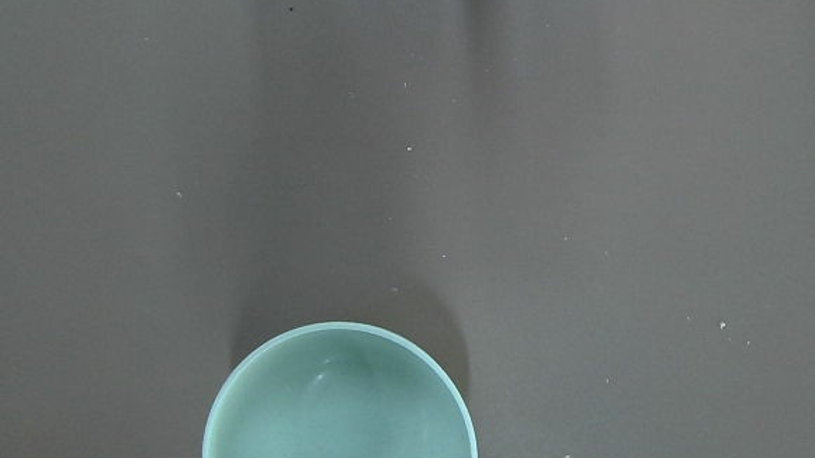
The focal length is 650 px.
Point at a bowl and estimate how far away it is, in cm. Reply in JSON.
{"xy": [339, 427], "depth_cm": 37.0}
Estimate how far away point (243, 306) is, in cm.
37.5
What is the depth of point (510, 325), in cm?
37.0
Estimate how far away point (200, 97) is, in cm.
37.4
